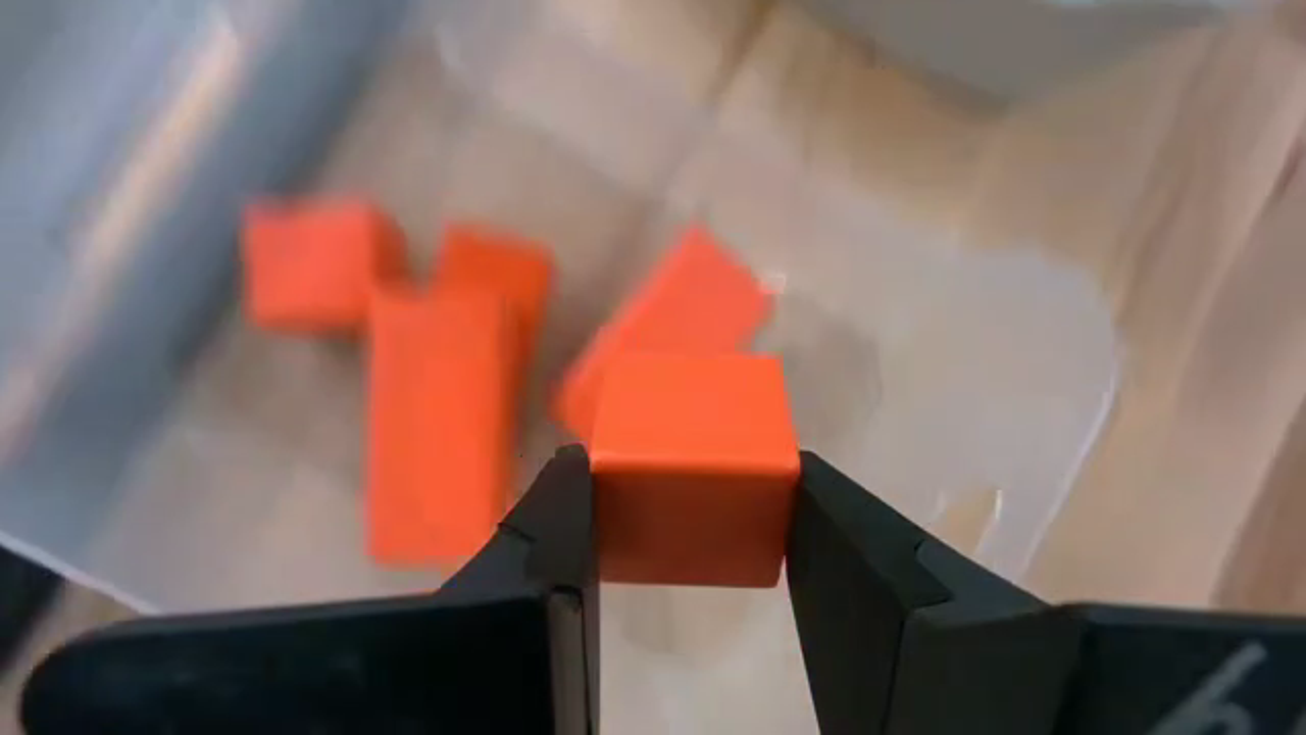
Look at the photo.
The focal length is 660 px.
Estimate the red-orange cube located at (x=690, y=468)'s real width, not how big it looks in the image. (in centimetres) About 3 centimetres
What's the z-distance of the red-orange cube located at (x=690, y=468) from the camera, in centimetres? About 9 centimetres
